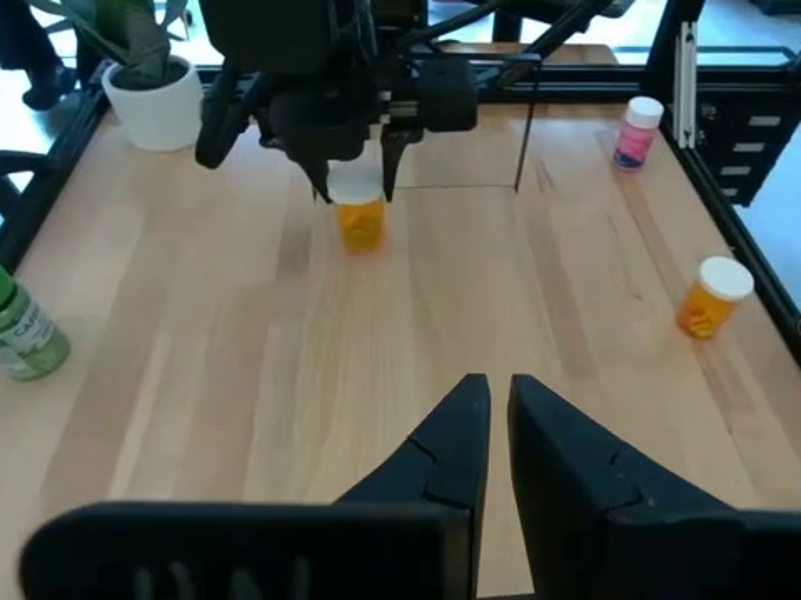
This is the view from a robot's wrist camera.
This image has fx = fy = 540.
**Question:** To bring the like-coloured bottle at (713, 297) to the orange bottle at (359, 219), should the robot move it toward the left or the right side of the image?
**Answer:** left

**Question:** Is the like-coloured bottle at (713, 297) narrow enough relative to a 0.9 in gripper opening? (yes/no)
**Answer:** no

